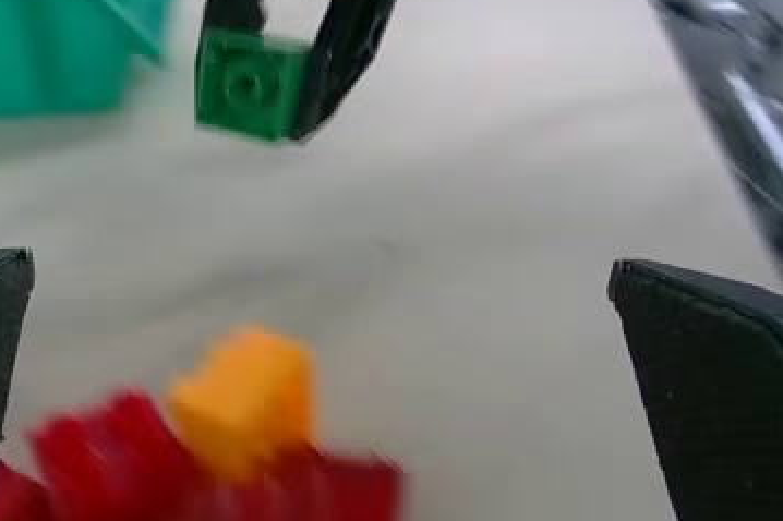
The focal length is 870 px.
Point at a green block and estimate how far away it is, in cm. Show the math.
Position in the image: (251, 75)
Endpoints: (199, 77), (300, 94)
Span in the image = √((300 - 199)² + (94 - 77)²) = 102 px
Physical span ≈ 3.5 cm
Depth = focal length × physical span / span in the image = 870 × 3.5 / 102 = 29.9 cm
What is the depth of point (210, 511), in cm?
17.1
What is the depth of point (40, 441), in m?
0.197
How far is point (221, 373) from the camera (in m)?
0.206
